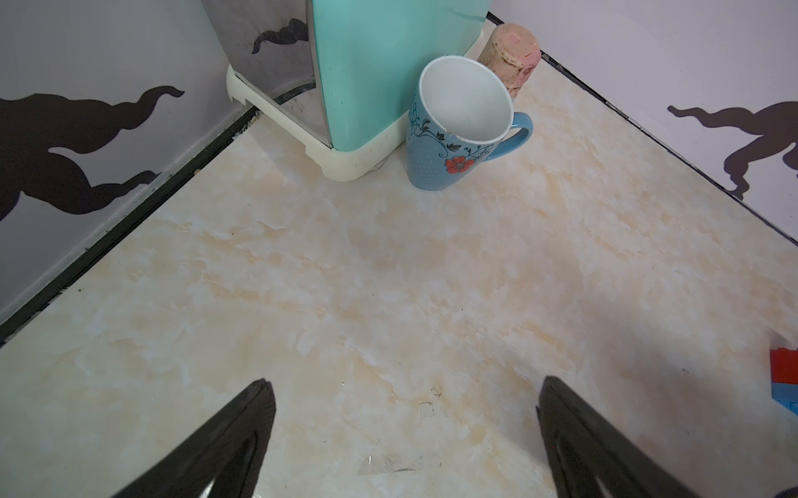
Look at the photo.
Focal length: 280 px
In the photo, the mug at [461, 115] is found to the right of the gripper.
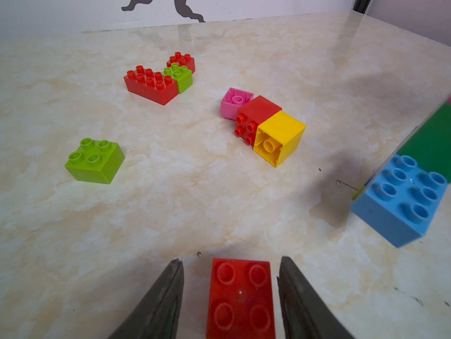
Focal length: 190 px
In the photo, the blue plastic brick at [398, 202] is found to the right of the gripper.
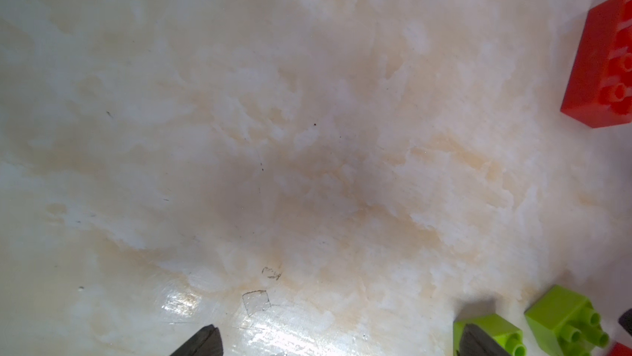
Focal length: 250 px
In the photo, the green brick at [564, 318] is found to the right of the gripper.
